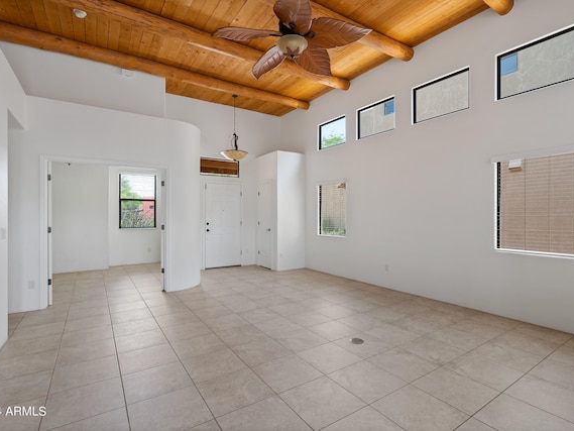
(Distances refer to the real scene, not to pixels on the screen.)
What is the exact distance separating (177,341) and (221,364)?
2.52 ft

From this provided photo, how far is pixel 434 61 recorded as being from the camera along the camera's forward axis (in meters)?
4.55

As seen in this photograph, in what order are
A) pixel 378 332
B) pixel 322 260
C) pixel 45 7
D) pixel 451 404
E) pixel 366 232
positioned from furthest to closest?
pixel 322 260
pixel 366 232
pixel 45 7
pixel 378 332
pixel 451 404

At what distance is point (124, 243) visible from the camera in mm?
8138

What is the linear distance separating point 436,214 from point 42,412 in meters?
4.75

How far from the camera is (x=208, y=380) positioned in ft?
8.14

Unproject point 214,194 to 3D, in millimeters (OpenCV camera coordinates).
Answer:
(-1756, -514, 7544)

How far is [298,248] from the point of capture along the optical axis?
737cm

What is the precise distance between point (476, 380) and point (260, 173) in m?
6.28

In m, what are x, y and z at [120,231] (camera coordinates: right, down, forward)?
(-4.29, 0.42, 8.11)

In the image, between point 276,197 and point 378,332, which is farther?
point 276,197

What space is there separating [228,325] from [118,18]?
404 centimetres

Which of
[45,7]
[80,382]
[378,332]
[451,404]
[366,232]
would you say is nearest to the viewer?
[451,404]

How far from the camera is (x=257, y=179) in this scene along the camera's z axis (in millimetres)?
7961

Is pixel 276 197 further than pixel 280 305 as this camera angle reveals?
Yes

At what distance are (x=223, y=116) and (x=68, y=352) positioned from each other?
5.94m

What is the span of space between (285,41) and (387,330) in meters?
3.13

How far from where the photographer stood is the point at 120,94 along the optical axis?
5533mm

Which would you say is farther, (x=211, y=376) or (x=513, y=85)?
(x=513, y=85)

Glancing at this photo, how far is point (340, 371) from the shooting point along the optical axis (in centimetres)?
257

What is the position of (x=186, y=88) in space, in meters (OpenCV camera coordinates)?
(-2.14, -2.70, 6.63)

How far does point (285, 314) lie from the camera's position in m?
4.07

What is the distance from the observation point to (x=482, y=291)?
157 inches
